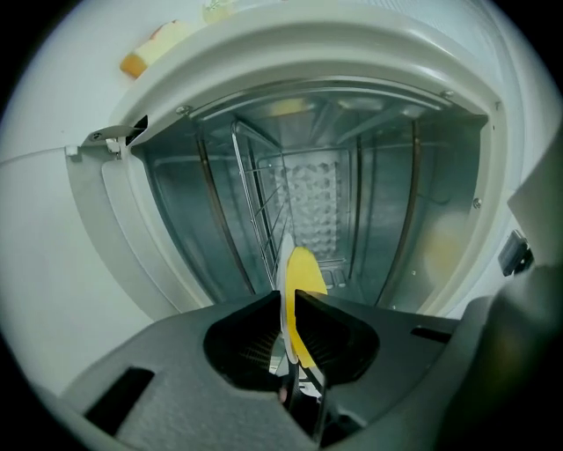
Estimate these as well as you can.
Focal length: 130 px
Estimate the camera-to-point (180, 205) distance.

9.1cm.

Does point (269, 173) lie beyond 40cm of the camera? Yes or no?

No.

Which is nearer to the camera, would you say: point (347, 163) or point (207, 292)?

Point (207, 292).

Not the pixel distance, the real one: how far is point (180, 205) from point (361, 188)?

25.6cm.

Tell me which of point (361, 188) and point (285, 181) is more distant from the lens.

Point (285, 181).

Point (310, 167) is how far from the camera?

24.1cm.

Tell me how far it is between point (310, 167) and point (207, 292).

25.4cm.

